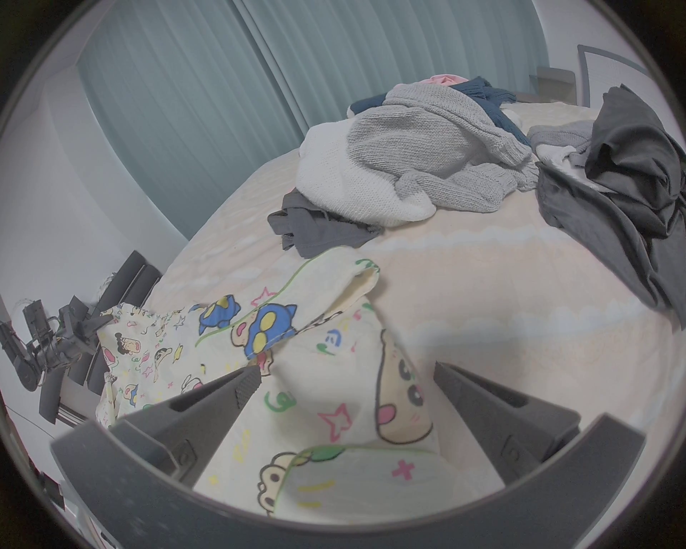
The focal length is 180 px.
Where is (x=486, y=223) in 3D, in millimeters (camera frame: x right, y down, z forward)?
(123, -44, 131)

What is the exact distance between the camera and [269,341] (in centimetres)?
10.3

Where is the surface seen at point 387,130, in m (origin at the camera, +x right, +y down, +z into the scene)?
(0.042, -0.135, 0.145)

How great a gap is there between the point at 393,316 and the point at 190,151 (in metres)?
1.725

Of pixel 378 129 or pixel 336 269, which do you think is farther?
pixel 378 129

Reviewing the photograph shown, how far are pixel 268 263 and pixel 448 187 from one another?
0.204m

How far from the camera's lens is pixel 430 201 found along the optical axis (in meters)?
0.147

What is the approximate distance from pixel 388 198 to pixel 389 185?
12 mm

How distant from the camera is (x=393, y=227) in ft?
0.539

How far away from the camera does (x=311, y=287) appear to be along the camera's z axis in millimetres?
112

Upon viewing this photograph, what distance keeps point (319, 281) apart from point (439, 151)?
0.541 ft

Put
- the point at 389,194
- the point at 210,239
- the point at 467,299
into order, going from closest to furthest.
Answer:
the point at 467,299 → the point at 389,194 → the point at 210,239

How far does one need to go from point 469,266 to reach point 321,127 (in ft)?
0.677

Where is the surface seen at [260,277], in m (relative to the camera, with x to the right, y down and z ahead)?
(-0.088, 0.003, 0.189)

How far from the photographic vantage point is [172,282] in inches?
12.99

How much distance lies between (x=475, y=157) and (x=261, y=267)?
26.6 centimetres

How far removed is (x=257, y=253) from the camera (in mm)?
230

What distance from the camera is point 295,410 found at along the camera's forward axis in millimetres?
93

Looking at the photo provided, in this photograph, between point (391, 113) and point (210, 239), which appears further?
point (210, 239)

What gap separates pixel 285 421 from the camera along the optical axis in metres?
0.090

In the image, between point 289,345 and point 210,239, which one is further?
point 210,239

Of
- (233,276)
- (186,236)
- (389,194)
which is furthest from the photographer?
(186,236)

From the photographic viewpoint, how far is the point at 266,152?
1.057 m
